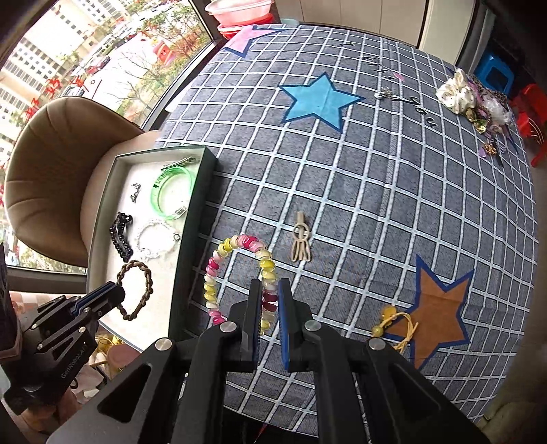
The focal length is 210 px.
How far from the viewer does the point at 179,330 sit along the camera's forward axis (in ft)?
0.777

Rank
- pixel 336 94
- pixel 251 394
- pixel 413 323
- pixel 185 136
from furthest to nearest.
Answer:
pixel 185 136 > pixel 336 94 > pixel 251 394 > pixel 413 323

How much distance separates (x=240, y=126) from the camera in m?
0.281

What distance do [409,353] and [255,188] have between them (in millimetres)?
285

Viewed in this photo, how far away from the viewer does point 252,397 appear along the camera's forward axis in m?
0.212

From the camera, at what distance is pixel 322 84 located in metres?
0.268

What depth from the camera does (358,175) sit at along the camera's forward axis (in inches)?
9.20

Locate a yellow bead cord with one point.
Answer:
[393, 324]

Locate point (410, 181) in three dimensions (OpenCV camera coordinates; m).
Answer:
(0.179, -0.065, 0.216)

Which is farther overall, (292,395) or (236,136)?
(236,136)

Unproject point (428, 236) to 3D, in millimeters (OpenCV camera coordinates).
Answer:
(194, 4, 201)

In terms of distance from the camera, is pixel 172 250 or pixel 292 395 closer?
pixel 292 395

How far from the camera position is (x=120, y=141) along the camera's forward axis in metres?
0.539

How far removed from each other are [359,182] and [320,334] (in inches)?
8.27

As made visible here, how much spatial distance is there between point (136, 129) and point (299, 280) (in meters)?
0.669

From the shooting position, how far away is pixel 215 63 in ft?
1.082

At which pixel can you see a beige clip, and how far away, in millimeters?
(301, 244), 233 millimeters

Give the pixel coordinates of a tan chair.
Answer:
(51, 178)

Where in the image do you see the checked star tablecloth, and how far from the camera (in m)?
(342,191), 0.234 m

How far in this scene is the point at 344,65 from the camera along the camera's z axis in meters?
0.267

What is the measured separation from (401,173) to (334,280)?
159 millimetres
